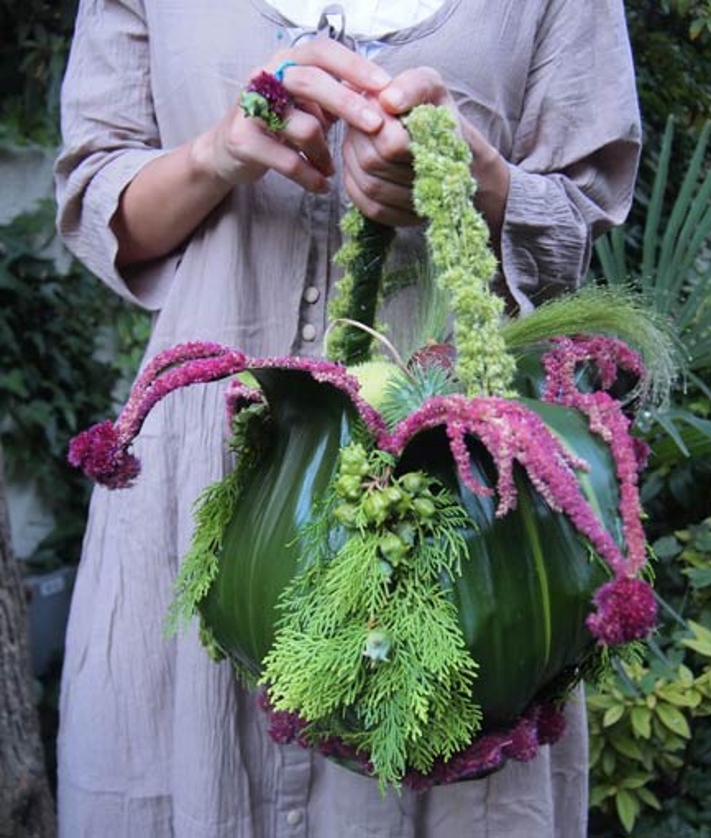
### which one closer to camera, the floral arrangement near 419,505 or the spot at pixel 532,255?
the floral arrangement near 419,505

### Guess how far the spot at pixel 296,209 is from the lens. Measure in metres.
1.450 metres

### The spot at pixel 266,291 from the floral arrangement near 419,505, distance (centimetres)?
45.2 centimetres

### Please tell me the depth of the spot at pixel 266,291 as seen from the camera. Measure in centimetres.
145.5 centimetres

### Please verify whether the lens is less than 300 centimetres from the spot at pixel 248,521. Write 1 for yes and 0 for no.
1

